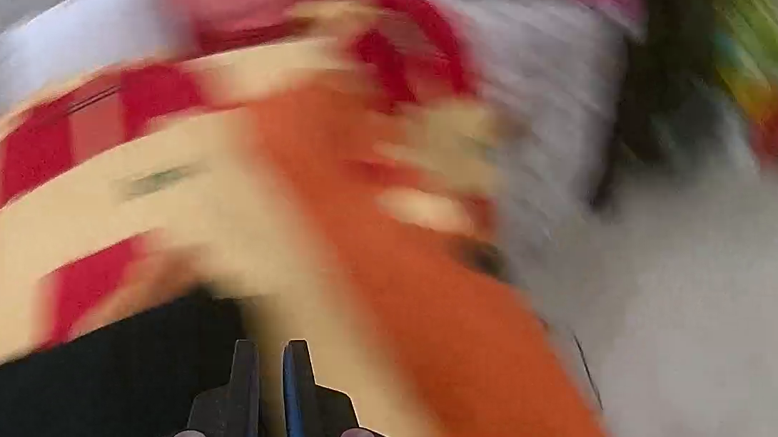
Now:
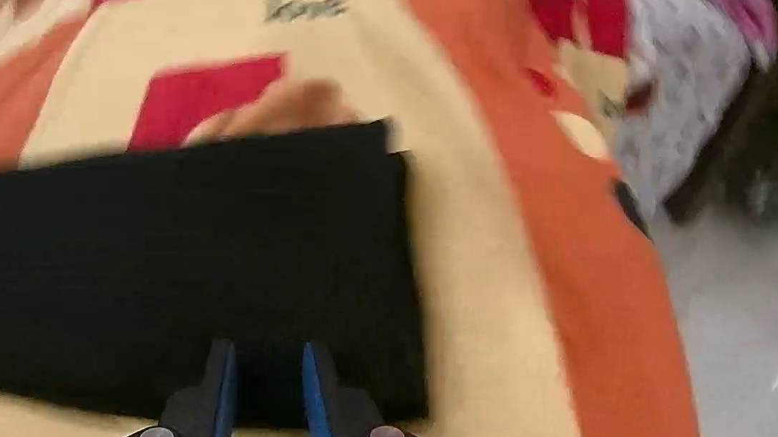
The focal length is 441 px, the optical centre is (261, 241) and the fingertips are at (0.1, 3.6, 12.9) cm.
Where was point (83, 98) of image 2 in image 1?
out of view
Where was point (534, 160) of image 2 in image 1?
[369, 261]
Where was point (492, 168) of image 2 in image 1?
[328, 283]
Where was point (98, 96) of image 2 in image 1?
[3, 302]
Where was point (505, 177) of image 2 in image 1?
[343, 286]
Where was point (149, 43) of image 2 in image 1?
[36, 242]
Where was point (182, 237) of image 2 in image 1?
[81, 418]
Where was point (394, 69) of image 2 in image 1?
[234, 218]
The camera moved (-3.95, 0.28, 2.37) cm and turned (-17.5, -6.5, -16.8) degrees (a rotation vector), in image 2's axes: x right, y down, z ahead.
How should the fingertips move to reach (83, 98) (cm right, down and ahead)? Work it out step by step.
Same point in image 1: out of view, so can't triangulate
Depth by eye ≈ 26.4 cm
Right of the camera ≈ -11.7 cm
Down from the camera ≈ -9.5 cm
From the fingertips = (right, down, depth) − fingertips = (-11.7, -9.5, 26.4) − (0.1, 3.6, 12.9) = (-11.8, -13.1, 13.5) cm
If I closed now, would that point be between the fingertips? no
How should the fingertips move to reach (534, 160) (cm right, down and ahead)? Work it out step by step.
Same point in image 1: (369, 261)
Lens distortion: too large to triangulate
Depth by eye ≈ 15.2 cm
Right of the camera ≈ 11.1 cm
Down from the camera ≈ -3.3 cm
From the fingertips = (right, down, depth) − fingertips = (11.1, -3.3, 15.2) − (0.1, 3.6, 12.9) = (11.0, -6.9, 2.3) cm
If I closed now, would that point be between the fingertips? no
